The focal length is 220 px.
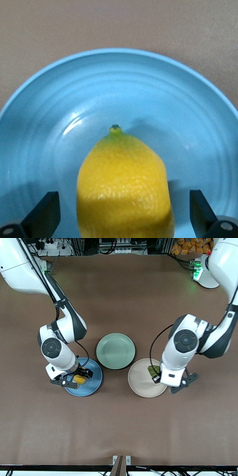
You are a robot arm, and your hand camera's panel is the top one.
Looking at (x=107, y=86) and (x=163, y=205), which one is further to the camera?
(x=107, y=86)

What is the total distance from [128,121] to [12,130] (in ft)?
0.28

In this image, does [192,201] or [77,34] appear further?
[77,34]

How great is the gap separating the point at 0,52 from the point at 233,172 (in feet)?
0.66

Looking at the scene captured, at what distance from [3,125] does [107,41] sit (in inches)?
3.84

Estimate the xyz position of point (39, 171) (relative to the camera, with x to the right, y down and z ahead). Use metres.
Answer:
(-0.062, 0.042, 0.183)

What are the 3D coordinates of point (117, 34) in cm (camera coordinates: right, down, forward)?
(-0.1, -6.4, 16.8)

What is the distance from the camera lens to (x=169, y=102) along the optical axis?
0.514 ft

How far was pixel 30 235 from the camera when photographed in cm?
11.8

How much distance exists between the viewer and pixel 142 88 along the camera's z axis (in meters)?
0.16

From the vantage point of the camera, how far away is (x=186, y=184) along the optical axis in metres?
0.17

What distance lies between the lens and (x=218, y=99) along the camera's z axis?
0.14 meters

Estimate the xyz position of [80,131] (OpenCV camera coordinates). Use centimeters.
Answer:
(-2.9, 1.0, 17.5)

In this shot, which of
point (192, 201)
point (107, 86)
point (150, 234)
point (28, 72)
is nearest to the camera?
point (150, 234)

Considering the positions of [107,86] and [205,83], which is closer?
[205,83]

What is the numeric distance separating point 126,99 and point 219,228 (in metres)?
0.10

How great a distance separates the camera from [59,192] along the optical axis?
18.5 centimetres

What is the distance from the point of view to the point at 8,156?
0.574 ft

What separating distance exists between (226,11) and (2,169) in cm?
20.3

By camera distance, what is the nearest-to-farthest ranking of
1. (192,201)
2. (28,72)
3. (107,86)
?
1. (192,201)
2. (107,86)
3. (28,72)

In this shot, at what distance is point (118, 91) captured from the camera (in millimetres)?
163

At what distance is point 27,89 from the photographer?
6.31 inches
